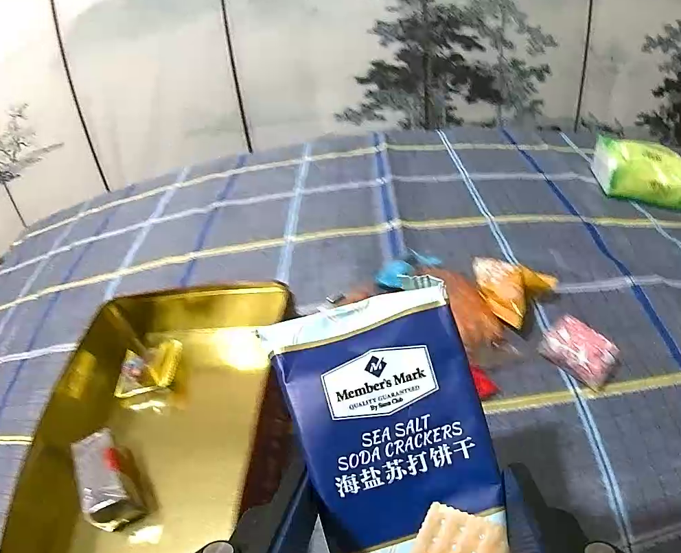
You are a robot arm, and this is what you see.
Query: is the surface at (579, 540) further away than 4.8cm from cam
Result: Yep.
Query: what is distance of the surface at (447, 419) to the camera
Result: Close to 9.7cm.
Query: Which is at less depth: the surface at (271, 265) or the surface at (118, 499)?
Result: That's the surface at (118, 499).
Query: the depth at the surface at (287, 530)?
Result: That's 7.6cm.
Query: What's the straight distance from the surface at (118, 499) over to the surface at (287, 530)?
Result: I get 19.7cm.
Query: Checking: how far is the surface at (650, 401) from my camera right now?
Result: About 22.5cm from the camera.
